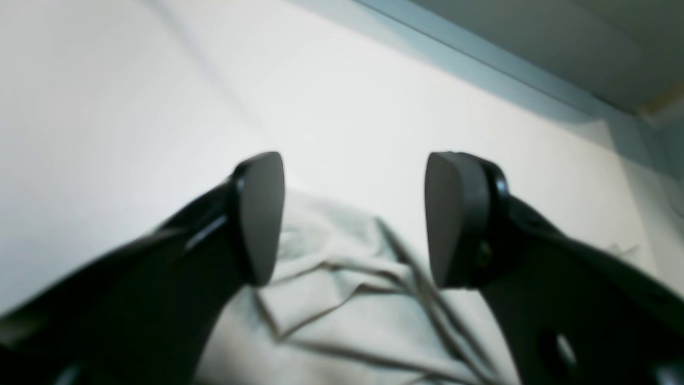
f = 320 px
Query: Depth ordering question: point column 406, row 185 in front of the spot located at column 352, row 308 relative to the camera?
Result: No.
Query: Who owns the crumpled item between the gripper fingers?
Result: The photo does not show who owns it, so I cannot tell.
Query: Give me the depth of point column 286, row 330. Answer in a sentence.
Result: The depth is 23.1 cm.
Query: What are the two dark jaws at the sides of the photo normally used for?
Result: They are normally used for gripping and holding objects.
Query: Can you tell how far point column 615, row 47 is from the camera? Tell me briefly.
Result: 46.8 cm or so.
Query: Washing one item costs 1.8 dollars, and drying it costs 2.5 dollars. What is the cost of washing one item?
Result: 1.8 dollars
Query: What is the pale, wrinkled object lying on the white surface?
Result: It appears to be a crumpled piece of fabric.
